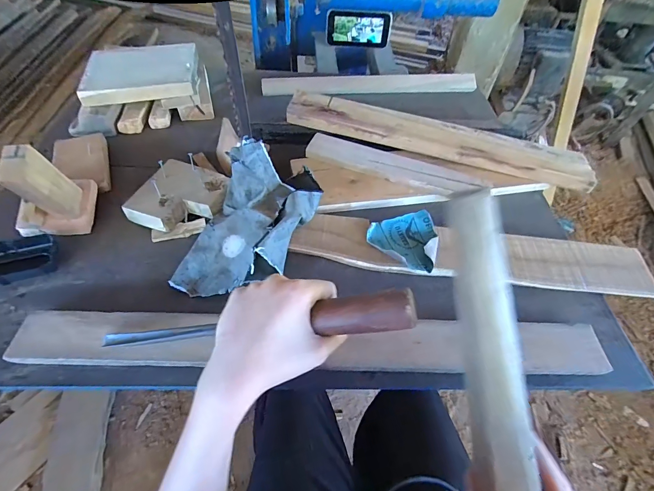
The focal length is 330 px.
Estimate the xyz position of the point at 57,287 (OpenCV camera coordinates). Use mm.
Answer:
(-299, 46, 359)

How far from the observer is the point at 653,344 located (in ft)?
4.141

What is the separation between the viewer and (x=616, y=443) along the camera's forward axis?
1.041m

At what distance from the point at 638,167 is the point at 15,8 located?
293.3 cm

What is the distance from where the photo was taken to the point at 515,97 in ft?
4.486

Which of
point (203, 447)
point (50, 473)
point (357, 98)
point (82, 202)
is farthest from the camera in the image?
point (50, 473)

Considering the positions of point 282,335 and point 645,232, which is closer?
point 282,335

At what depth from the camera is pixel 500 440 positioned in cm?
23.7

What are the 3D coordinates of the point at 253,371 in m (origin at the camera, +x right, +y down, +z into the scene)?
(-0.052, 0.088, 0.232)

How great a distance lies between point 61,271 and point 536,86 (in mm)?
1544

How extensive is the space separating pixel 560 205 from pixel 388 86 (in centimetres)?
138.3

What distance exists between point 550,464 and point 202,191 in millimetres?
444

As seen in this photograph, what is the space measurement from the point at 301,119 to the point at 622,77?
5.970 ft

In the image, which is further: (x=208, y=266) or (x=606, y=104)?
(x=606, y=104)

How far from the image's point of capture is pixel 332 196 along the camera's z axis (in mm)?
469

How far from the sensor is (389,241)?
0.430 meters

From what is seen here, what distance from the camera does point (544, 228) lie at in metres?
0.506

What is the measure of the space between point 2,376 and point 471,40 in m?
1.371

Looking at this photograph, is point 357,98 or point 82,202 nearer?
point 82,202

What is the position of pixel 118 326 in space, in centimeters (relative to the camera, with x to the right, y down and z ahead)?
(-21.4, 8.3, 33.4)

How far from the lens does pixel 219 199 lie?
16.85 inches

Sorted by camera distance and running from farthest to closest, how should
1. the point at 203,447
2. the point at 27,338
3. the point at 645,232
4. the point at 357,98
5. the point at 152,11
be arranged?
the point at 152,11, the point at 645,232, the point at 357,98, the point at 27,338, the point at 203,447

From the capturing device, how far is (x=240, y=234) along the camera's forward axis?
0.394m
